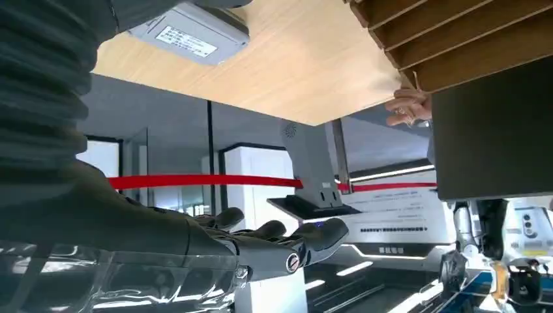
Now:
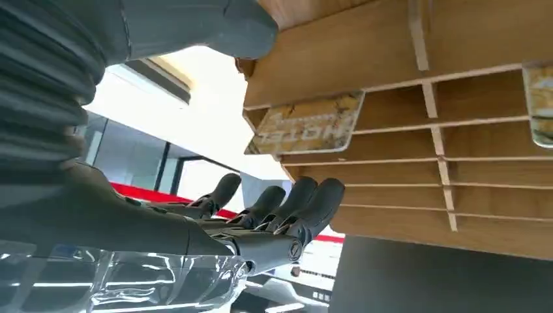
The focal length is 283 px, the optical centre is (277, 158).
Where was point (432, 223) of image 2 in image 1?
[534, 37]
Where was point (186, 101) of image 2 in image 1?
[247, 34]
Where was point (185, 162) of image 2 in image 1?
[225, 154]
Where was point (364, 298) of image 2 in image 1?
[470, 150]
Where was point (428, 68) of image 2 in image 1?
out of view
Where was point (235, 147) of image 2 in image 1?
[288, 89]
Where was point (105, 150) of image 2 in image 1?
[153, 160]
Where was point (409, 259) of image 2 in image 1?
[508, 101]
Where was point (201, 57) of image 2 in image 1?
out of view
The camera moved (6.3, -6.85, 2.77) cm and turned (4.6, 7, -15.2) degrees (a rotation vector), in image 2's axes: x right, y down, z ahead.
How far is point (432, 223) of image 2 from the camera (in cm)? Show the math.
Same point in image 1: (534, 37)
Lens distortion: small
Without the rotation = (534, 37) rotated by (-4.6, -7, 15.2) degrees = (490, 131)
Parallax in y = 131 - 223 = -92 px
Pixels from centre = 131 - 158 = -27 px
Depth = (focal length * move down - pixels from centre * move ahead) / parallax = (283 * (-6.85) - (-27) * 2.77) / (-92) = (-1938.55 - (-74.79)) / (-92) = -1863.76 / (-92) = 20.3 cm
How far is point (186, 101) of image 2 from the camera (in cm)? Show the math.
Same point in image 1: (247, 34)
Lens distortion: small
Without the rotation = (247, 34) rotated by (-4.6, -7, 15.2) degrees = (244, 51)
Parallax in x = 244 - 186 = 58 px
Pixels from centre = 244 - 277 = -33 px
Depth = (focal length * move right - pixels from centre * move ahead) / parallax = (283 * 6.3 - (-33) * 2.77) / 58 = (1782.9 - (-91.41)) / 58 = 1874.31 / 58 = 32.3 cm
